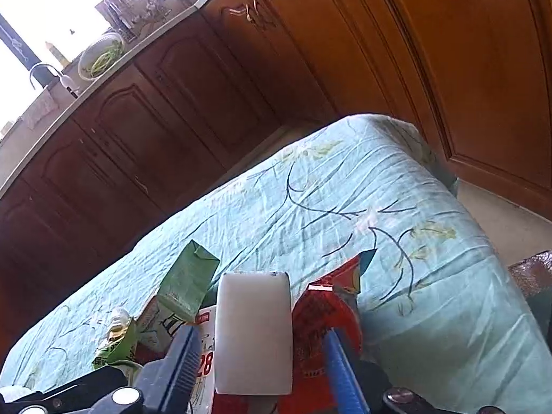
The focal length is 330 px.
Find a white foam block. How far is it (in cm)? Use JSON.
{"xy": [253, 345], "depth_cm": 11.6}
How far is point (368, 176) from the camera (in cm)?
23.8
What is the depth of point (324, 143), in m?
0.304
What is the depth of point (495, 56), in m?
0.352
